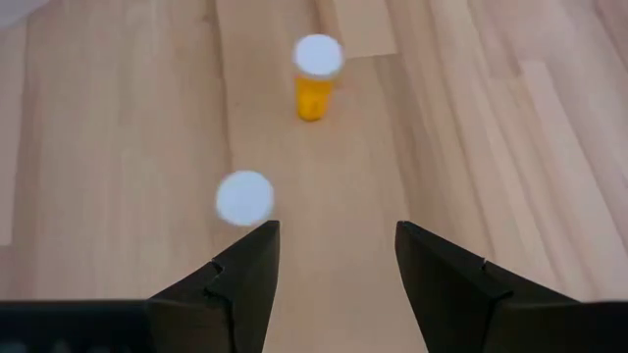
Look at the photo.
Which has the lower depth value, the spot at (601, 273) or the spot at (487, 266)? the spot at (487, 266)
what is distance of the spot at (299, 288) to the camera about 7.6 inches
does the spot at (118, 19) sit closer to the lens than the spot at (340, 247) does nope
